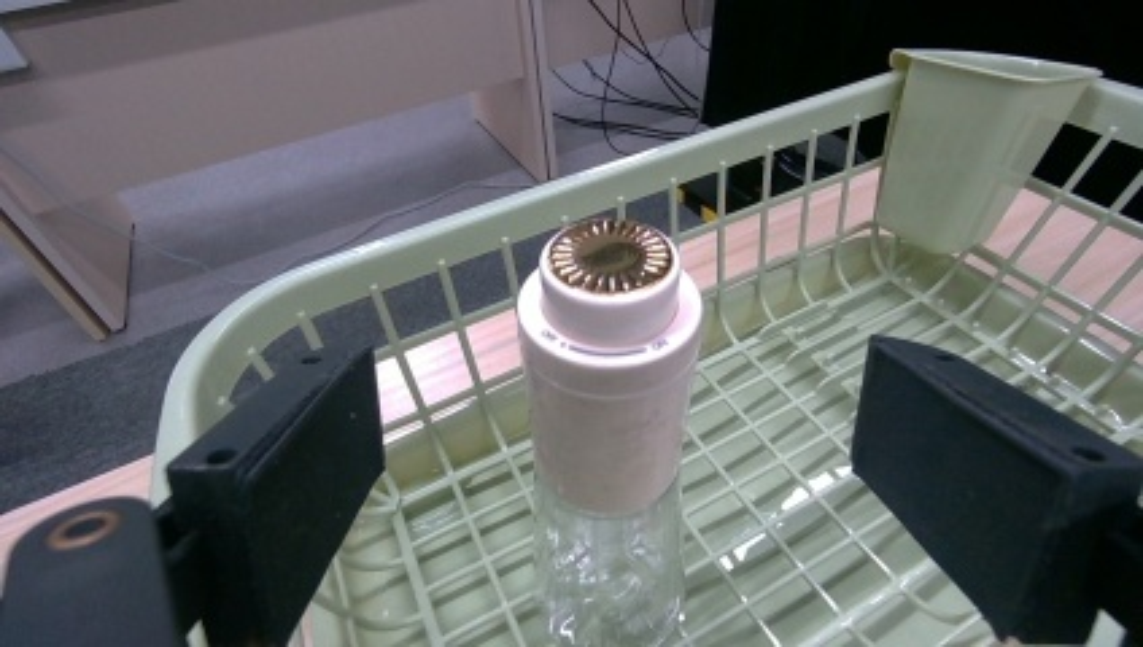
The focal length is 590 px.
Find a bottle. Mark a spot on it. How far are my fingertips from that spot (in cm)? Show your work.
Where the fingertips would meet: pixel (620, 362), depth ≈ 11.4 cm
Bottle: pixel (607, 305), depth ≈ 12.0 cm
Forward = object depth − fingertip depth = 12.0 − 11.4 = 0.6 cm
Right of the fingertips ≈ -0.2 cm
Down from the fingertips ≈ -1.1 cm
Distance = √(forward² + right² + down²) = √(0.6² + (-0.2)² + (-1.1)²) = 1.3 cm
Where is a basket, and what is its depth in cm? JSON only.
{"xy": [812, 572], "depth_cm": 26.3}
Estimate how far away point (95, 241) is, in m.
1.43
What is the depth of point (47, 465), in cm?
112.8
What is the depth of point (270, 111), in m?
1.28
